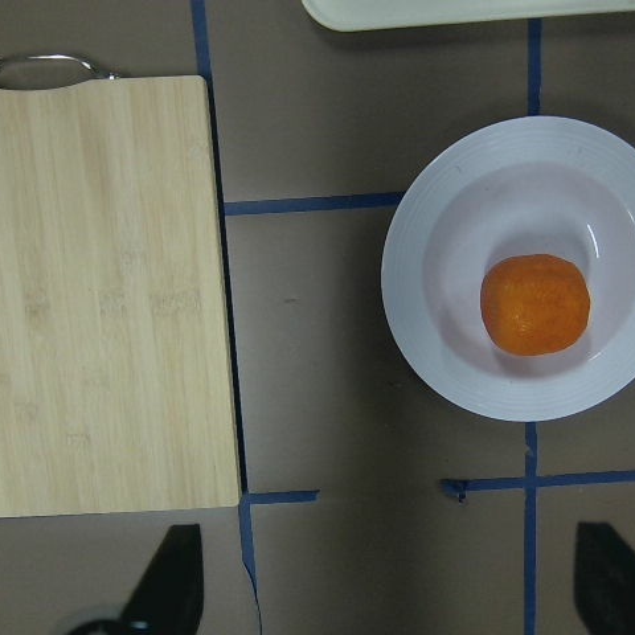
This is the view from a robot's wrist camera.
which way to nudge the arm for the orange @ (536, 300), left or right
right
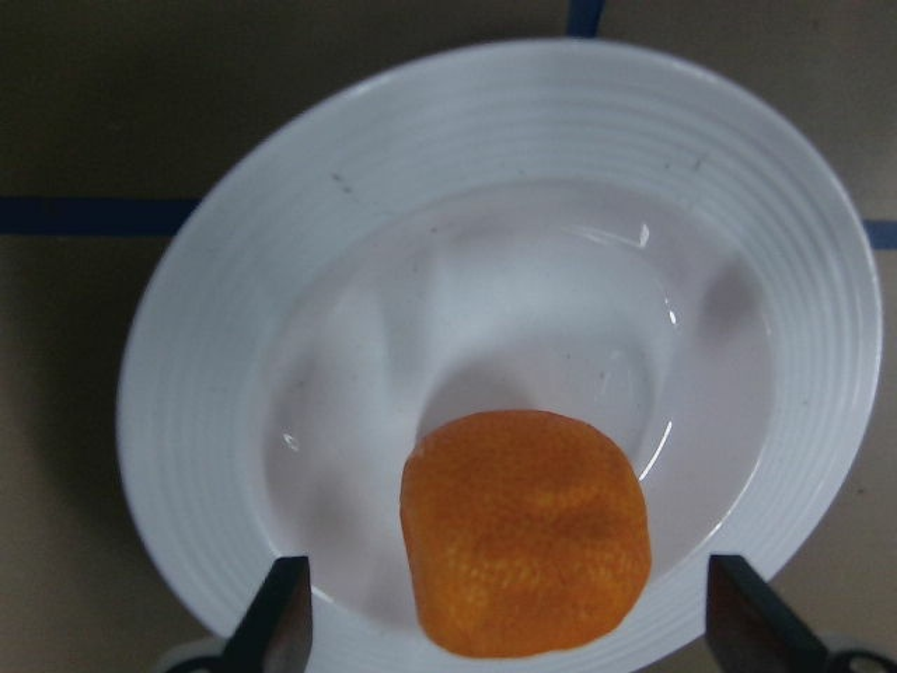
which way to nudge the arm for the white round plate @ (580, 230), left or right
right
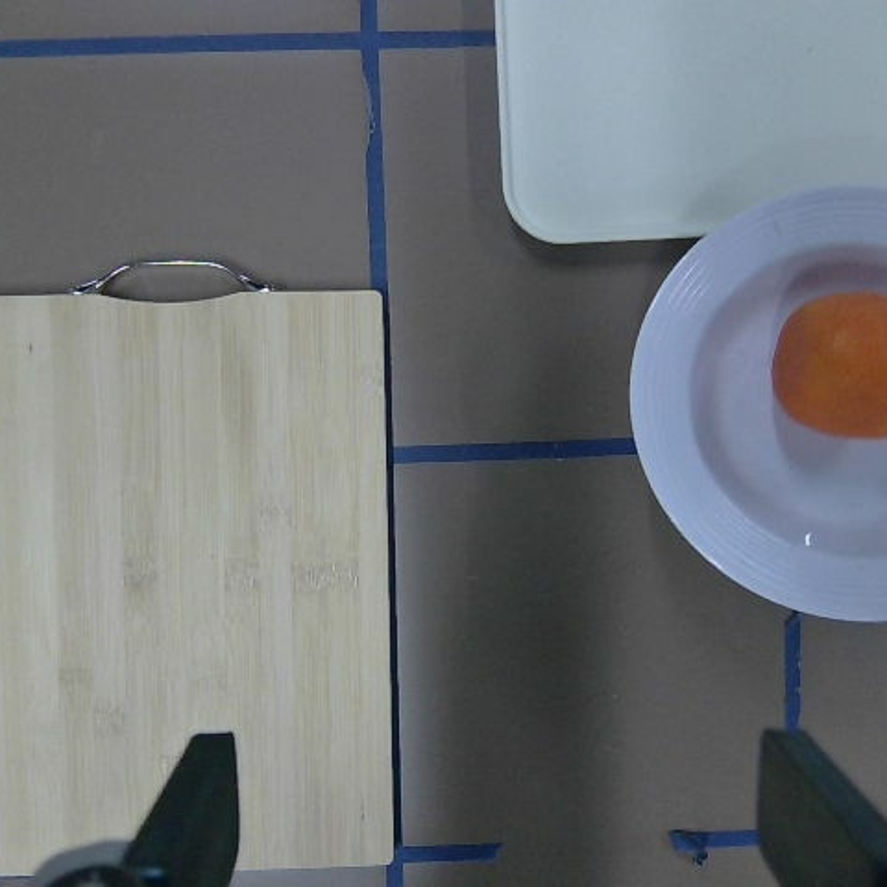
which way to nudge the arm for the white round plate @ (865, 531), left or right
right
